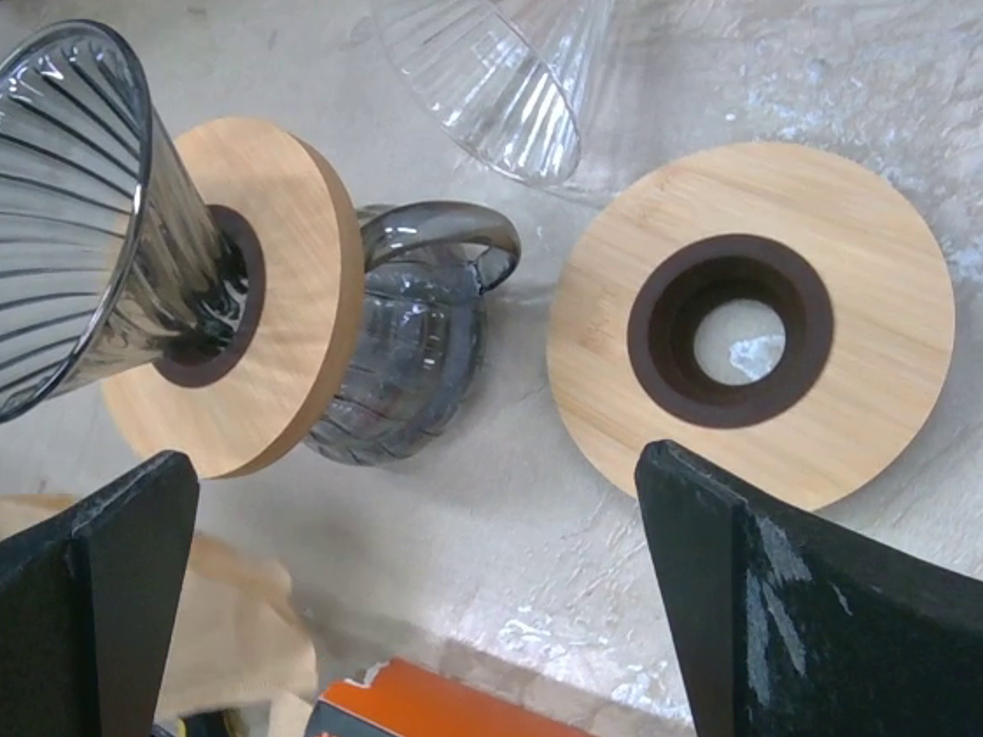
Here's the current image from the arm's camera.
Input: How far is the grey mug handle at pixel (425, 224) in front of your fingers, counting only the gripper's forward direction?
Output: 12.5 cm or so.
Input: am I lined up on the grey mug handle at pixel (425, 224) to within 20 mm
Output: Yes
